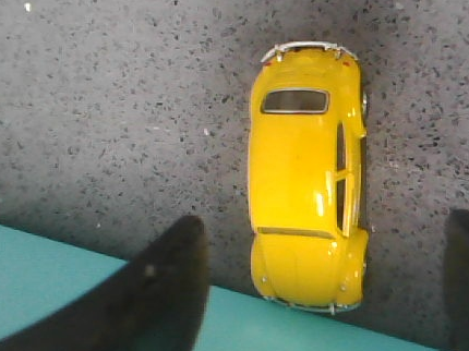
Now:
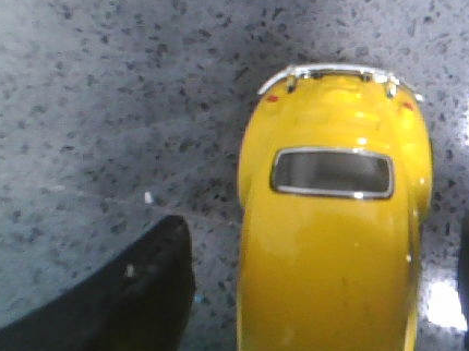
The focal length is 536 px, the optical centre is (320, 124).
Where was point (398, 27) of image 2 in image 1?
[347, 17]
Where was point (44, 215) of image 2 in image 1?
[148, 145]
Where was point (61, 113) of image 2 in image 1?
[154, 83]
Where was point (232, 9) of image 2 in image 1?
[248, 13]
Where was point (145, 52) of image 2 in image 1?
[199, 43]
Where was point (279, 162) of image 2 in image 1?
[266, 98]
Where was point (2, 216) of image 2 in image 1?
[125, 147]
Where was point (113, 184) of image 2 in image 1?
[186, 125]
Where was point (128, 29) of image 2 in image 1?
[189, 30]
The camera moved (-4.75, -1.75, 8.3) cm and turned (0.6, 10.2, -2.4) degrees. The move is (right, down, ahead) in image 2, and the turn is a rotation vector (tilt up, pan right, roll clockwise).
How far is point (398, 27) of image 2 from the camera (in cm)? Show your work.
Same point in image 1: (347, 17)
Lens distortion: small
Corrected for the turn = (347, 17) rotated by (-0.6, -10.2, 2.4) degrees = (256, 21)
Shift in x = 256 - 398 = -142 px
Pixels from centre = 256 - 320 = -64 px
Depth = (focal length * move right - pixels from centre * move ahead) / shift = (536 * (-4.75) - (-64) * 8.3) / (-142) = (-2546 - (-531.2)) / (-142) = -2014.8 / (-142) = 14.2 cm
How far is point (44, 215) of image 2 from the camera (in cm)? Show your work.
Same point in image 1: (148, 145)
Lens distortion: small
Corrected for the turn = (148, 145) rotated by (-0.6, -10.2, 2.4) degrees = (34, 143)
Shift in y = 143 - 215 = -72 px
Pixels from centre = 143 - 124 = 19 px
Depth = (focal length * move down - pixels from centre * move ahead) / shift = (536 * (-1.75) - 19 * 8.3) / (-72) = (-938 - 157.7) / (-72) = -1095.7 / (-72) = 15.2 cm
